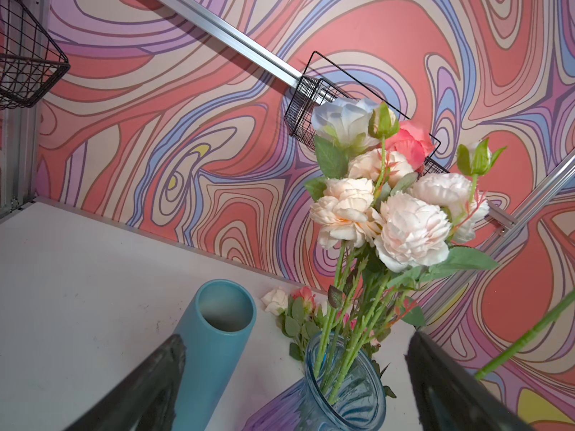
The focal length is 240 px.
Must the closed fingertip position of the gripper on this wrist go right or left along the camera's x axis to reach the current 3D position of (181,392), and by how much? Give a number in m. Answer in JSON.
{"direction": "left", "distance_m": 0.116}

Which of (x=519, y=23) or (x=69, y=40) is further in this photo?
(x=519, y=23)

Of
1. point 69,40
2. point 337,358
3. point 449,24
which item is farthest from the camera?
point 449,24

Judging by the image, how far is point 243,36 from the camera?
1.451ft

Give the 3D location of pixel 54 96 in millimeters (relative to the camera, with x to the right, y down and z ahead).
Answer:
(-451, -216, 478)

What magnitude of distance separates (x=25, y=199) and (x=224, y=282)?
1.832 ft

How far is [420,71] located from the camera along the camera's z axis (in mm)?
539

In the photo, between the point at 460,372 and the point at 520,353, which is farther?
the point at 520,353

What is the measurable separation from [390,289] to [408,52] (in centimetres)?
52.2

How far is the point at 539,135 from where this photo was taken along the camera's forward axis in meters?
0.628

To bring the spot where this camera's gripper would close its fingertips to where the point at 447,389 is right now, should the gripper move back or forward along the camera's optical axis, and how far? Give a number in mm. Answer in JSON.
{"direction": "back", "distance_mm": 29}

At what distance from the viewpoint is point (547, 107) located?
597 mm

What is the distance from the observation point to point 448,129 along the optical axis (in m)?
0.605

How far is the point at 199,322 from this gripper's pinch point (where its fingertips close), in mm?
177

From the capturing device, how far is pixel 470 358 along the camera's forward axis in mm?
726

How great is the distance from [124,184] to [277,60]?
43.3 cm

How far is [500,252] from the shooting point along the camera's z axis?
74.7cm

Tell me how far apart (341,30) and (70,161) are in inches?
24.98

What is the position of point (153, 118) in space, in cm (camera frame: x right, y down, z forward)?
(-28.4, -19.3, 51.7)

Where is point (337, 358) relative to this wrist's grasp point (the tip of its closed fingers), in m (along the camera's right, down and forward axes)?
(0.061, 0.116, 0.203)

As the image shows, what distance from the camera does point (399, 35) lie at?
19.80 inches

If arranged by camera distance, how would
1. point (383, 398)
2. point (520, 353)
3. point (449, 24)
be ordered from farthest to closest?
point (520, 353) → point (449, 24) → point (383, 398)

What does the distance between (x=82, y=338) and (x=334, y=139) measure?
45.2 cm

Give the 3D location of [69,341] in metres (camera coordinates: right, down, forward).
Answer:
(-0.317, 0.171, 0.363)

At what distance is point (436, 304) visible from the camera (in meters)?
0.860

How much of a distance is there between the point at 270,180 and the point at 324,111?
13.91 inches

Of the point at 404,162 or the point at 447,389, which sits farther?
the point at 404,162
